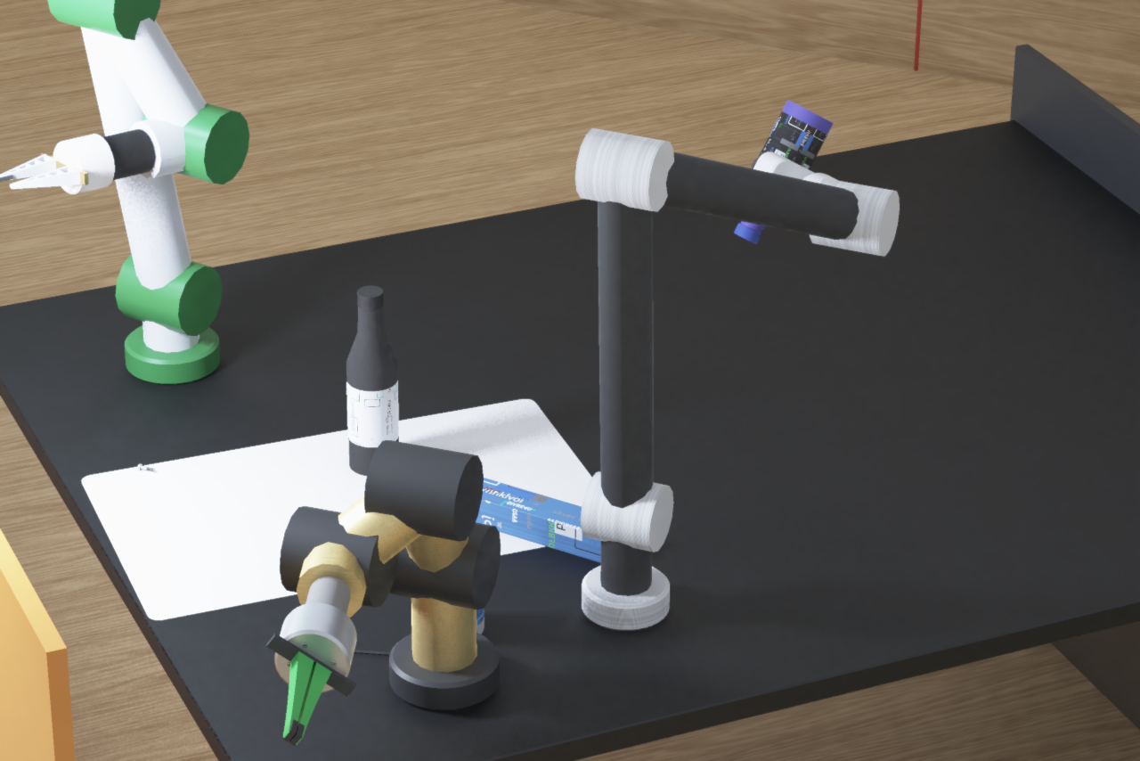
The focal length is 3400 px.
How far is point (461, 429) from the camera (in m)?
4.132
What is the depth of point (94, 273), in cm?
620.4
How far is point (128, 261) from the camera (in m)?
4.213
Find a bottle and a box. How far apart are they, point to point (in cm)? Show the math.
Bottle: pixel (370, 383), depth ~ 397.2 cm
Box: pixel (536, 519), depth ~ 388.6 cm
Difference in the image plane ~ 24.8 cm
Depth difference = 397.2 - 388.6 = 8.6 cm
Straight-line distance = sqrt(difference in the image plane**2 + depth difference**2) = sqrt(24.8**2 + 8.6**2) = 26.2 cm
